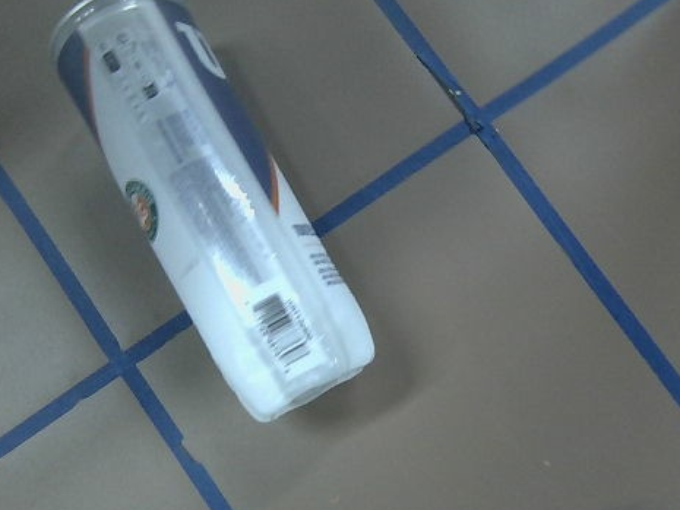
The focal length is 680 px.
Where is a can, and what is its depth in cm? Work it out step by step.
Pixel: (274, 313)
Opposite edges: (142, 231), (272, 157)
Apparent span = √((272 − 142)² + (231 − 157)²) = 150 px
Physical span ≈ 7.0 cm
Distance = focal length × physical span ÷ apparent span = 680 × 7.0 ÷ 150 = 31.7 cm
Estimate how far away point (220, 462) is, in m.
0.372
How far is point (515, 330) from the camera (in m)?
0.369
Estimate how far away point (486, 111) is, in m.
0.378
